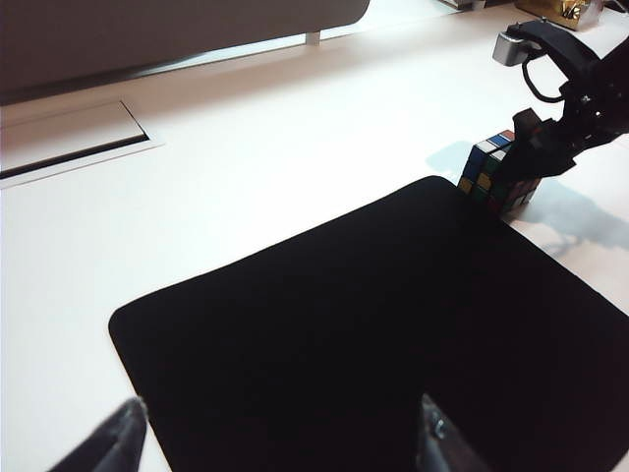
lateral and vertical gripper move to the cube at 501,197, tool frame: 18 cm to the right, 10 cm down
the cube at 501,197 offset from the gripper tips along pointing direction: 35 cm
